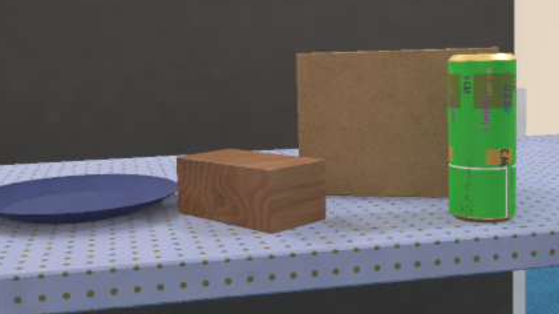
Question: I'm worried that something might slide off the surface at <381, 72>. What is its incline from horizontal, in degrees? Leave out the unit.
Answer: 90

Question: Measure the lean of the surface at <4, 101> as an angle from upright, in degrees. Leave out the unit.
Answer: 0

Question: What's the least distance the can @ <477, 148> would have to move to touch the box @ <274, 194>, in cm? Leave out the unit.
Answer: 10

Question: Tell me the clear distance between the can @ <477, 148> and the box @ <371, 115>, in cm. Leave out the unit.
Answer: 5

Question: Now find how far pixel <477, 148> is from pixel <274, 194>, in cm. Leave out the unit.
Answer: 16

